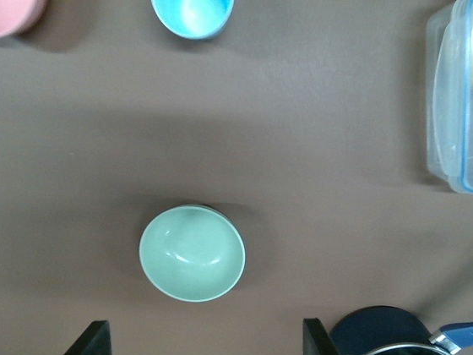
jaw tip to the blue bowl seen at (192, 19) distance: 34.1 cm
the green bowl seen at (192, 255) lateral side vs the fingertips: Left
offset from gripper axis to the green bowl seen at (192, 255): 3.9 cm to the left, then 4.7 cm down
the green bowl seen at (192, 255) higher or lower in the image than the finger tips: Higher
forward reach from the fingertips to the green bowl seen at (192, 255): 29.4 cm
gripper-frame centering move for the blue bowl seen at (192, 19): 2.9 cm to the left, then 24.5 cm up
